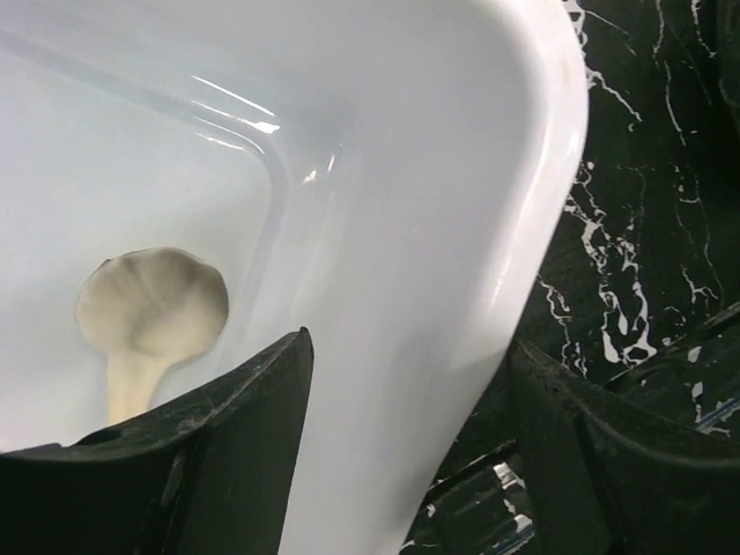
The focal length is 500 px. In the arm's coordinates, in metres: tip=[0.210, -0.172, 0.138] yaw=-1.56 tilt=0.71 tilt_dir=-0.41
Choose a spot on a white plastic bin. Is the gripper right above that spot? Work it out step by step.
White plastic bin: at (325, 141)
Going straight down, the gripper lands at: (386, 324)
Gap right in the image ≈ -0.001 m
Gap up in the image ≈ 0.063 m
Image right, in the arm's axes = (cos(yaw), sin(yaw)) = (cos(-1.56), sin(-1.56)) = (0.011, -1.000)
Image up, in the arm's axes = (-sin(yaw), cos(yaw)) = (1.000, 0.011)
Move = gap right × image right + gap up × image up = -0.001 × (0.011, -1.000) + 0.063 × (1.000, 0.011) = (0.063, 0.002) m
New position = tip + move = (0.210, -0.172) + (0.063, 0.002) = (0.273, -0.170) m
Distance to move = √(0.063² + 0.002²) = 0.063 m
Lined up (within 0.02 m)? 0.063 ≥ 0.02, so no
